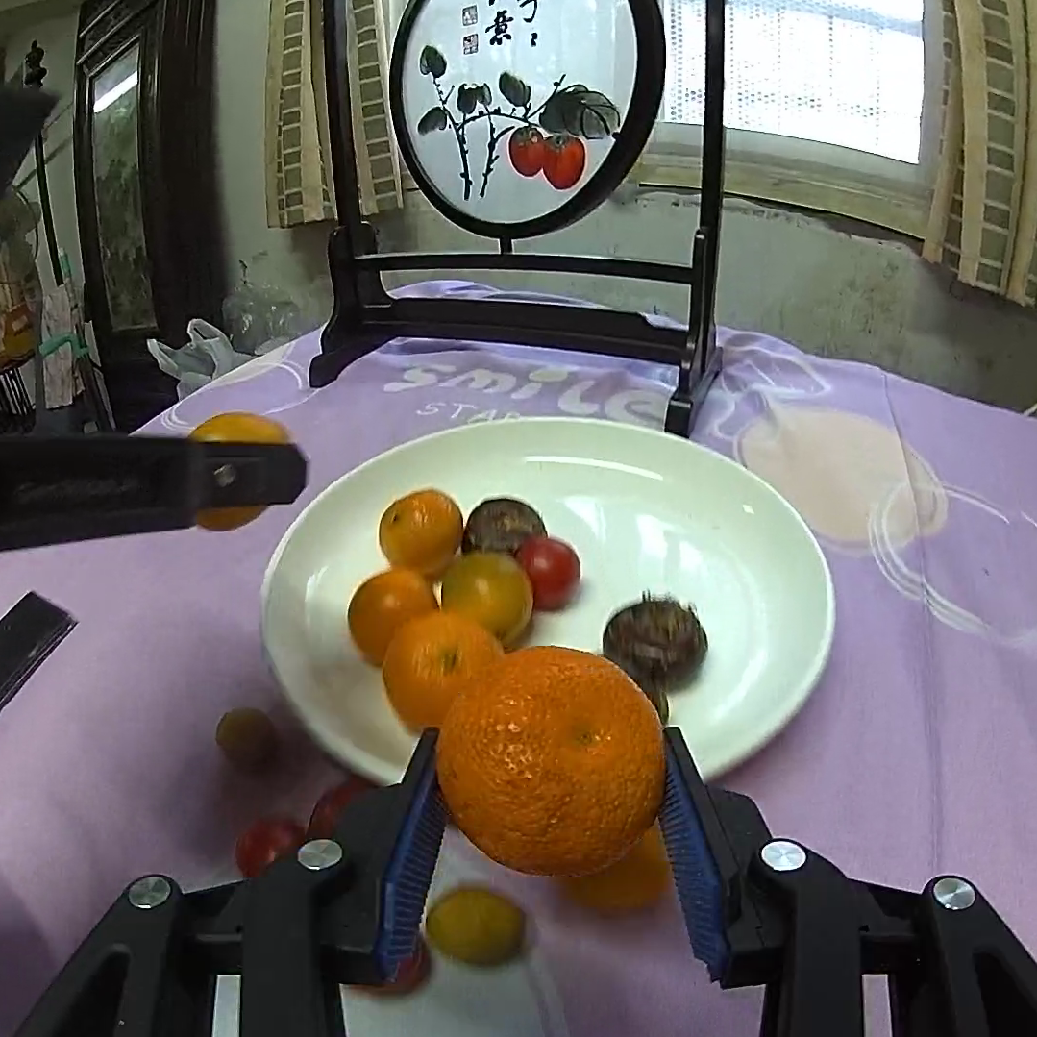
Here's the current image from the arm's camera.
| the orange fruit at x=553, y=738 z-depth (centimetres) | 9.9 |
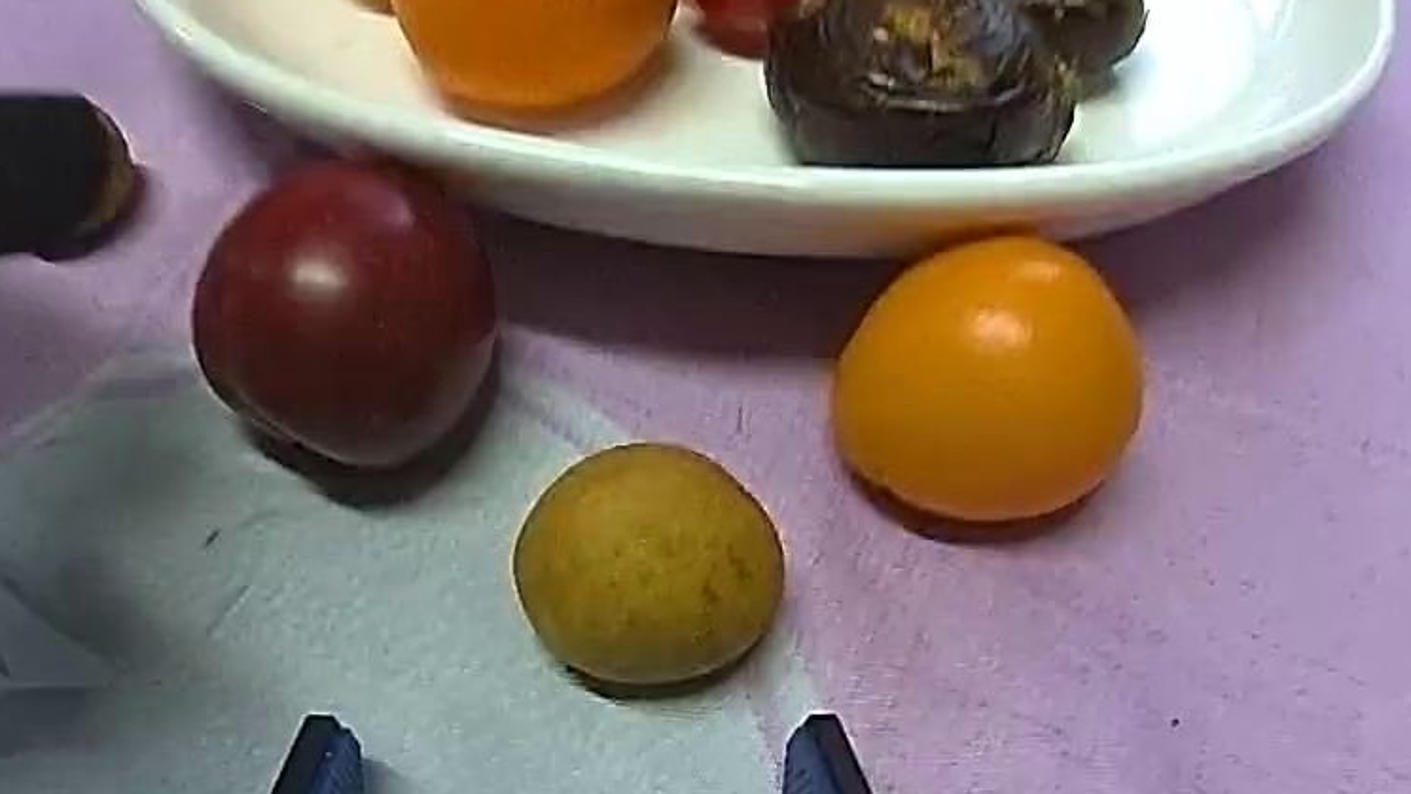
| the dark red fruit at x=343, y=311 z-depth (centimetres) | 13.1 |
